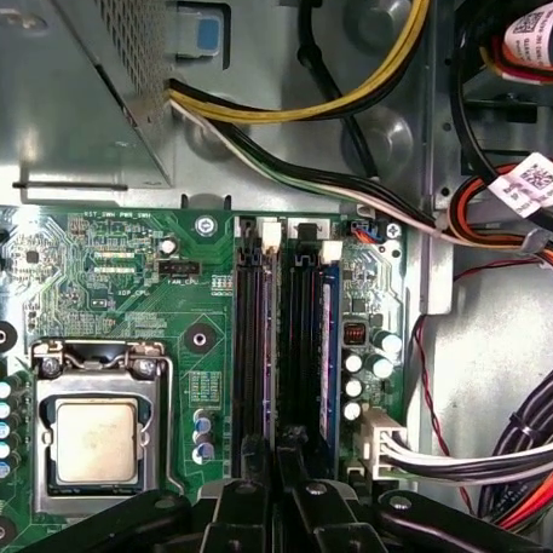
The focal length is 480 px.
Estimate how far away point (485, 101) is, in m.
0.191
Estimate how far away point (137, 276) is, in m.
0.183
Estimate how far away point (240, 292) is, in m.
0.180
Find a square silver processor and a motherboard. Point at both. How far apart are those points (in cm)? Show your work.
Square silver processor: pixel (94, 428), depth ≈ 17.7 cm
Motherboard: pixel (65, 359), depth ≈ 17.9 cm
Offset across the image ≈ 2.8 cm
Depth offset = 17.9 − 17.7 = 0.2 cm
Distance = √(offset across the image² + depth offset²) = √(2.8² + 0.2²) = 2.8 cm
